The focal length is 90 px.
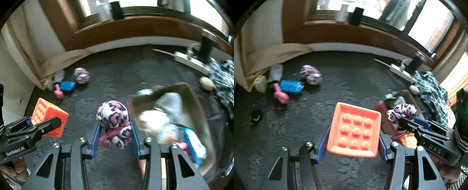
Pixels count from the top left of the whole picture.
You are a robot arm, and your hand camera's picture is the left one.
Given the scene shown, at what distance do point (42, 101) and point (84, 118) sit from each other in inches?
7.55

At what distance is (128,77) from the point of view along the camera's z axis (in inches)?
12.54

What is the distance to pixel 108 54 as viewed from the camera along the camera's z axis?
0.426 meters

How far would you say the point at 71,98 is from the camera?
0.333 m

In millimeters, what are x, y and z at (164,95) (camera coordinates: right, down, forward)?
(129, -11, 212)

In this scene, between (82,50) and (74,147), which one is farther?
(82,50)

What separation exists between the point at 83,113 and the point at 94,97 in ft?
0.223

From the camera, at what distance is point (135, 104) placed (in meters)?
0.243

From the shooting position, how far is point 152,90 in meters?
0.201

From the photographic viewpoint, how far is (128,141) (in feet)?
0.341

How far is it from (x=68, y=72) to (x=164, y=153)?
50.4 cm

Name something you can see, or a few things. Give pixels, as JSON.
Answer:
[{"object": "container", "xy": [194, 105]}, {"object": "brown wooden window ledge", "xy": [146, 27]}, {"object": "white power strip", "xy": [191, 62]}]

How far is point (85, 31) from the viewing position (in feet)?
1.158

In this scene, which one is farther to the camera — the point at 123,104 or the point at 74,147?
the point at 123,104

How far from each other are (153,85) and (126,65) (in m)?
0.144

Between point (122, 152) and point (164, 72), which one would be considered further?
point (164, 72)

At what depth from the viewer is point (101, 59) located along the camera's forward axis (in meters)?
0.414

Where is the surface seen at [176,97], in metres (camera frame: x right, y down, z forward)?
(0.151, -0.005, 0.187)
